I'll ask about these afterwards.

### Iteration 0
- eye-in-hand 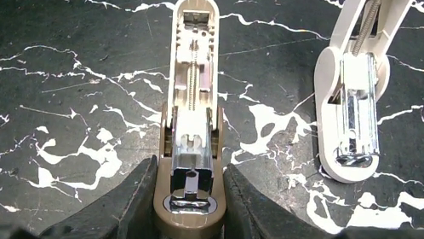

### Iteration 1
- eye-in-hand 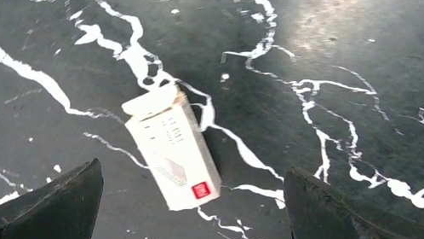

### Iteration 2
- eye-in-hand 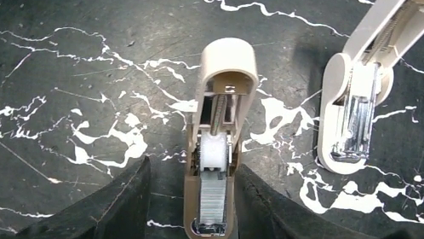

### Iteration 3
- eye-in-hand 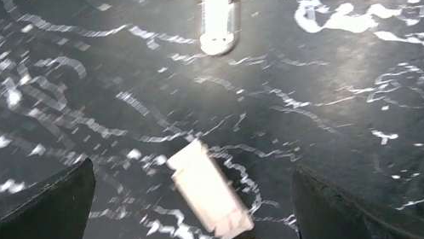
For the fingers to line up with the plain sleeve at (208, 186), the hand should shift 1.1 cm right.
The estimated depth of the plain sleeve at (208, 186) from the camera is 24.3 cm.
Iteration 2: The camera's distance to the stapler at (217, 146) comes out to 16.7 cm.
